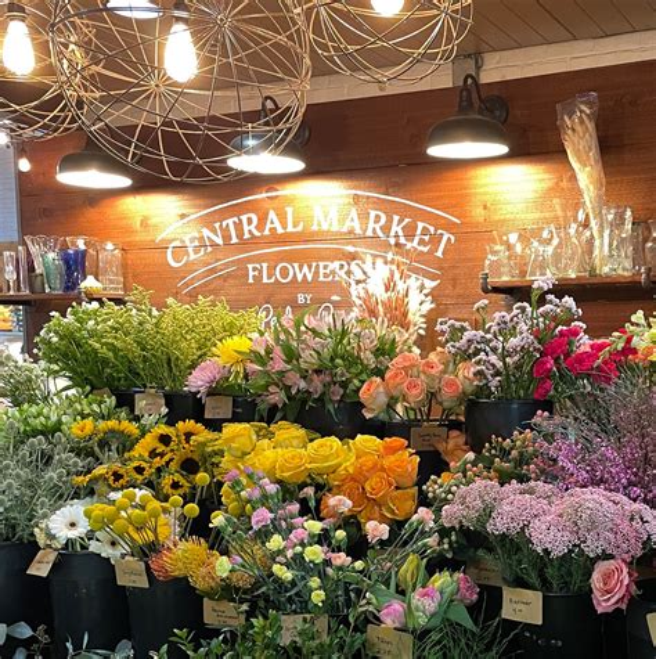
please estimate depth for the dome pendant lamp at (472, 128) Approx. 4.7 meters.
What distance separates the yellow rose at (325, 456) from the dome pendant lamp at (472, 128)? Approx. 2.4 meters.
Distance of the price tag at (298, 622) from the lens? Approx. 2.3 meters.
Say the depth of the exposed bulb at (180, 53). Approx. 2.8 meters.
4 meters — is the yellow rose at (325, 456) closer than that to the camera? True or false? True.
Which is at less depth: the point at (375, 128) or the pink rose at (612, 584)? The pink rose at (612, 584).
